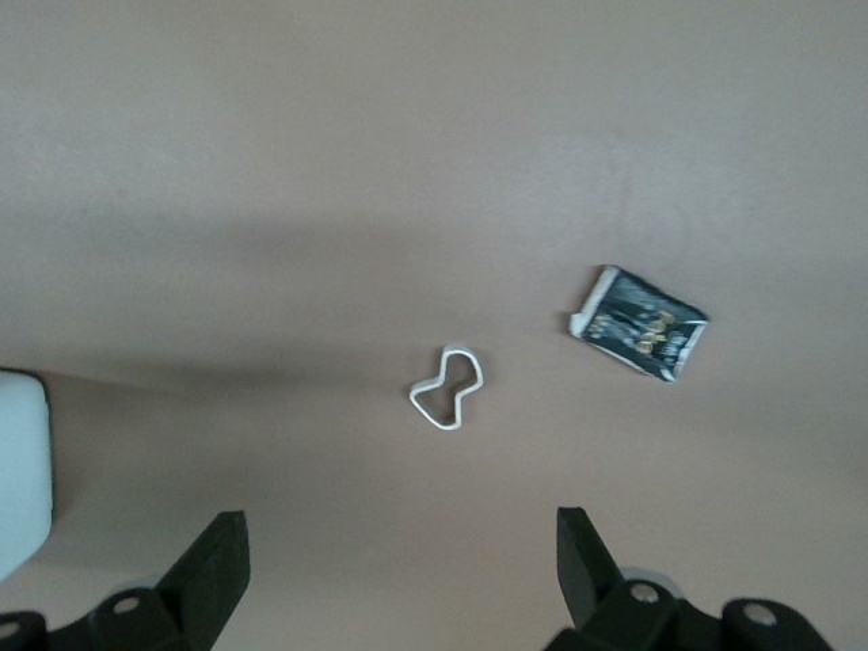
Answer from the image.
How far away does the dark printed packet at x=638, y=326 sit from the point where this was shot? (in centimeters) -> About 33.7 cm.
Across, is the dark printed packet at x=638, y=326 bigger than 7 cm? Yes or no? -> No.
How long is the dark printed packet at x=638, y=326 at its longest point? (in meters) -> About 0.077 m.
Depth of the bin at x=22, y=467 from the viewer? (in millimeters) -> About 363 mm.
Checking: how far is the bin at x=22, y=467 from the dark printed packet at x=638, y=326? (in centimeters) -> About 43.1 cm.
